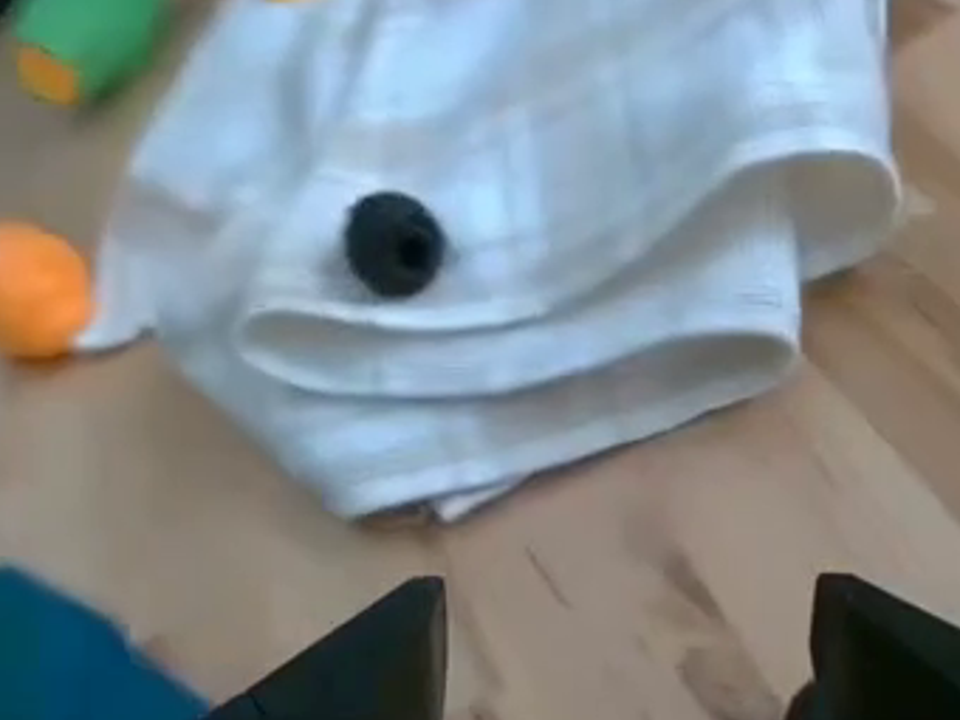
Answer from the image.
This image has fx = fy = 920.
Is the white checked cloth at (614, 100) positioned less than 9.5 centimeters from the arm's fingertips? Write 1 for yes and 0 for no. 0
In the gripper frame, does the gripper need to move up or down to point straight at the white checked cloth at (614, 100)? up
